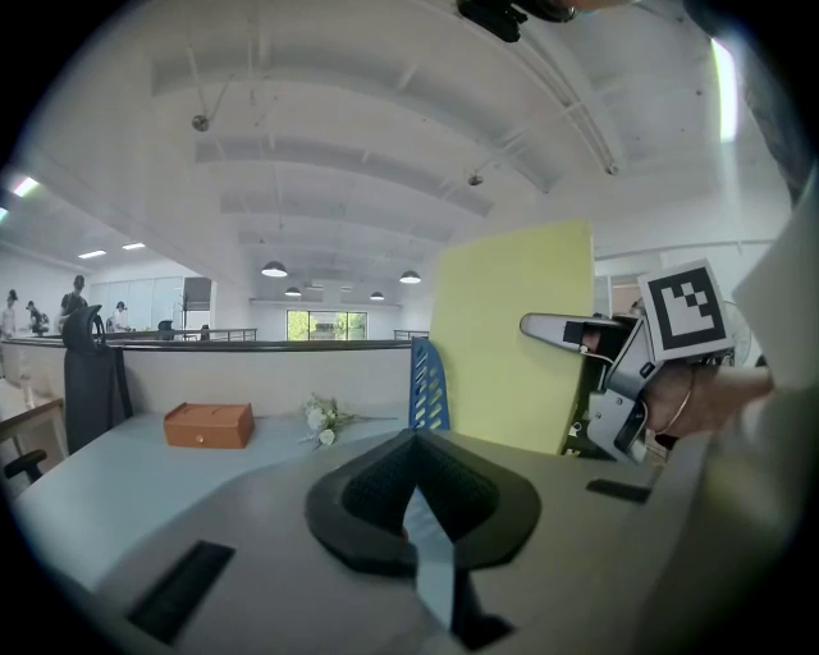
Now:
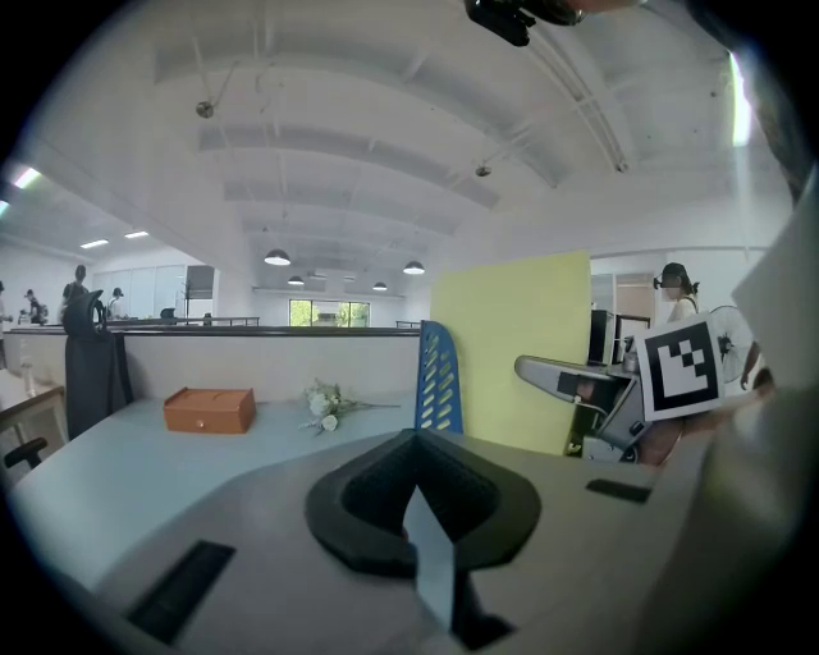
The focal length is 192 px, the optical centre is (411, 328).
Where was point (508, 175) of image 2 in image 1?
[500, 183]
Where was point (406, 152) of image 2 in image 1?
[399, 163]
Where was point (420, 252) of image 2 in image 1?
[416, 261]
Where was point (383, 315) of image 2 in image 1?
[380, 324]
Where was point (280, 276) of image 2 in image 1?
[277, 288]
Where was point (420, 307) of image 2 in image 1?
[417, 316]
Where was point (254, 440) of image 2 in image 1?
[253, 455]
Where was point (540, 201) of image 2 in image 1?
[532, 207]
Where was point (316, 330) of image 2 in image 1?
[313, 344]
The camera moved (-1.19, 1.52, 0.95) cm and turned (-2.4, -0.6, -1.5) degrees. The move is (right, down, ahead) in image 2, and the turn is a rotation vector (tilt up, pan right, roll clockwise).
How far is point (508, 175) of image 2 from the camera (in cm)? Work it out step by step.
Match in image 1: (500, 183)
Lens distortion: too large to triangulate
Estimated depth: about 255.8 cm
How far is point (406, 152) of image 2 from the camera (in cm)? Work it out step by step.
Match in image 1: (399, 163)
Lens distortion: too large to triangulate
Estimated depth: about 243.5 cm
